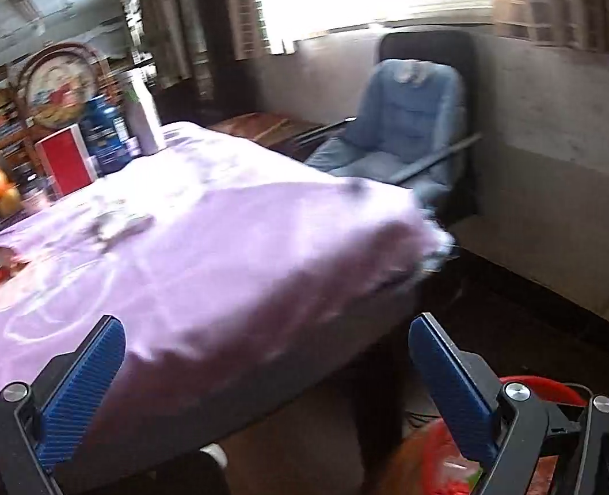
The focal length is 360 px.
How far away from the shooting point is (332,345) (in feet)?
0.942

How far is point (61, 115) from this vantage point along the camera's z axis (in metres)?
0.694

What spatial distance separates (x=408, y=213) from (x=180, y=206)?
0.294 meters

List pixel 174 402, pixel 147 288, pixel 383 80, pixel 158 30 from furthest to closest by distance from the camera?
pixel 158 30, pixel 383 80, pixel 147 288, pixel 174 402

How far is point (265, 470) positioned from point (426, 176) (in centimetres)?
91.6

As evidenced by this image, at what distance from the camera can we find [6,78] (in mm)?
3296

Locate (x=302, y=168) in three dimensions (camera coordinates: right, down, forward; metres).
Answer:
(-0.002, -0.103, 0.454)

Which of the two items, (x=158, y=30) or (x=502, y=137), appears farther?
(x=158, y=30)

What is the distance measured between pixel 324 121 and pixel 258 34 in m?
0.510

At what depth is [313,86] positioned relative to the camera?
1.516m

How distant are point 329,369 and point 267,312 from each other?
104 mm

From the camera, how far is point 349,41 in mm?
1182

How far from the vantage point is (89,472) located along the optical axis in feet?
0.666

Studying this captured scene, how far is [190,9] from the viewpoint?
1756 mm

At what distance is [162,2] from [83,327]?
8.875ft

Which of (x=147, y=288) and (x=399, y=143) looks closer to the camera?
(x=147, y=288)

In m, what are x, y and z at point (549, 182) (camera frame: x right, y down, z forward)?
(0.709, -0.167, 0.824)

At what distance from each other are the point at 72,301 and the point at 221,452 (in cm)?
79.6

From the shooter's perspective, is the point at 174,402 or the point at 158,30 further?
the point at 158,30

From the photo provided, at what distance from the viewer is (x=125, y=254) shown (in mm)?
374

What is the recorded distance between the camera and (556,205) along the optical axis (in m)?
0.834

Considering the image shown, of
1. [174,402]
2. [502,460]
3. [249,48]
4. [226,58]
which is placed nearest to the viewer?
[502,460]

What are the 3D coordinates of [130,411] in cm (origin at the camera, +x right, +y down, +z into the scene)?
(-12.1, 12.1, 21.3)
